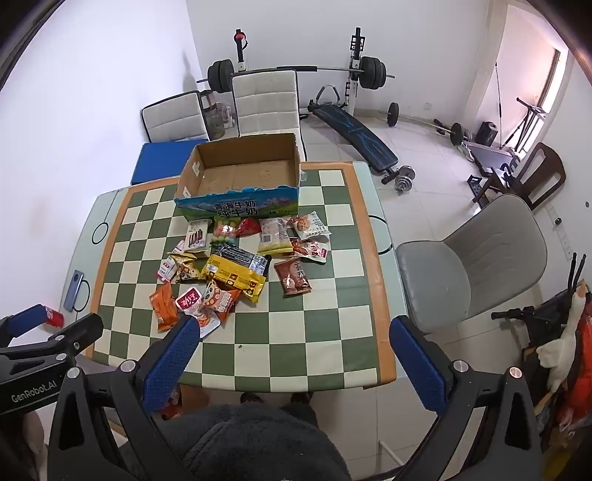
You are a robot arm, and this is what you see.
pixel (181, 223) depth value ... 65 centimetres
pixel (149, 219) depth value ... 67 centimetres
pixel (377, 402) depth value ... 95 centimetres
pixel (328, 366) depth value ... 46 centimetres
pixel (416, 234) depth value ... 141 centimetres
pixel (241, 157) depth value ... 73 centimetres
